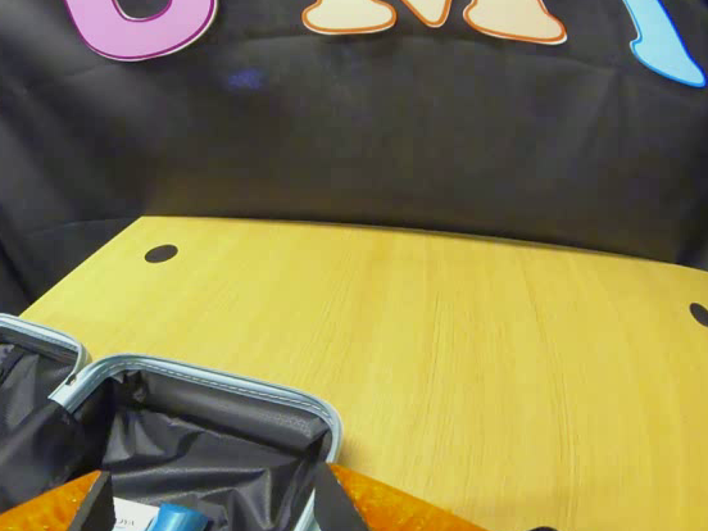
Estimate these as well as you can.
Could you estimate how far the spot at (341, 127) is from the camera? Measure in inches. 21.1 inches
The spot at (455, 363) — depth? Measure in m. 0.394 meters
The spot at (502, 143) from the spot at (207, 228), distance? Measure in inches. 18.5 inches
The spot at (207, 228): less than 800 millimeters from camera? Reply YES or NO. YES
